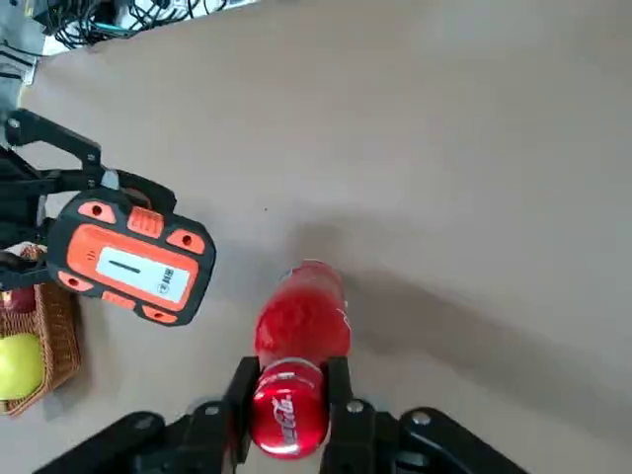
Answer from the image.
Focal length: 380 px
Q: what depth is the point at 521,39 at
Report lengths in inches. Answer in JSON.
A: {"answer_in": 13.6}
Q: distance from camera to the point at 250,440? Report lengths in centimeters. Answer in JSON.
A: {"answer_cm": 12.5}
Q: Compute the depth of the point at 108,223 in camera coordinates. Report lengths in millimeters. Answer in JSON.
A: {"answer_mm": 230}
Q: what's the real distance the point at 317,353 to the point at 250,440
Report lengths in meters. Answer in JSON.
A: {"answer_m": 0.042}
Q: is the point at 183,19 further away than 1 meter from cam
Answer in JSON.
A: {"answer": false}
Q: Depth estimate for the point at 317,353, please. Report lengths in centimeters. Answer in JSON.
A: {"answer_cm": 15.3}
